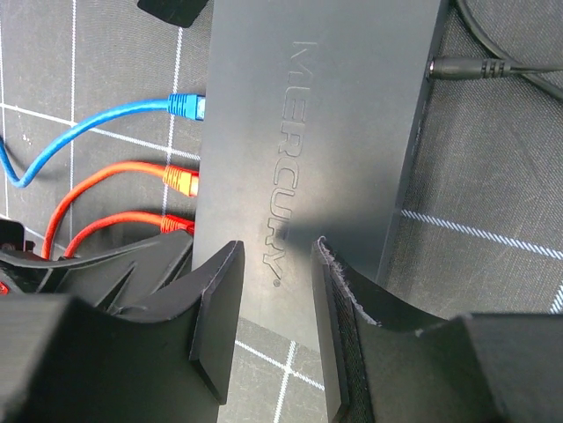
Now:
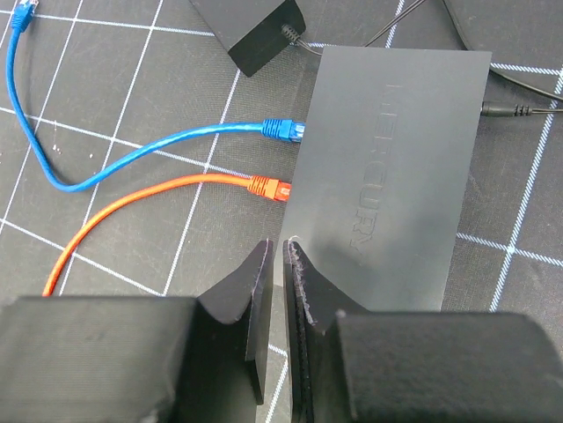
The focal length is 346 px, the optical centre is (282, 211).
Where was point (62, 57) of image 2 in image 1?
out of view
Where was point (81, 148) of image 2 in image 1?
[47, 136]
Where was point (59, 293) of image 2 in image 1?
hidden
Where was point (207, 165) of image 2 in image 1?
[169, 149]
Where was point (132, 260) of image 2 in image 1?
hidden
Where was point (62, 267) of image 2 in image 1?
hidden
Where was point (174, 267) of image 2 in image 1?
hidden
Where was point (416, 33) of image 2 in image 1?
out of view
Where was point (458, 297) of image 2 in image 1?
hidden
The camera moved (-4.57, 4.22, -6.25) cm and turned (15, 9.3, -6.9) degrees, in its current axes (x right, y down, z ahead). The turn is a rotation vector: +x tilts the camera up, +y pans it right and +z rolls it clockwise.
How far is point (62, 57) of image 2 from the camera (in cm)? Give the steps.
In image 1: out of view, so can't triangulate
Estimated depth ≈ 34.5 cm
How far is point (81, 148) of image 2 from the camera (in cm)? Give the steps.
In image 1: (47, 136)
Lens distortion: small
Without the rotation = (47, 136) rotated by (-15, -9.3, 6.9) degrees = (-28, 190)
Parallax in x = -28 − 81 = -109 px
Pixels from centre = -28 − 282 = -310 px
Depth = (focal length × move right − pixels from centre × move ahead) ÷ parallax = (346 × (-4.57) − (-310) × (-6.25)) ÷ (-109) = (-1581.22 − 1937.5) ÷ (-109) = -3518.72 ÷ (-109) = 32.3 cm
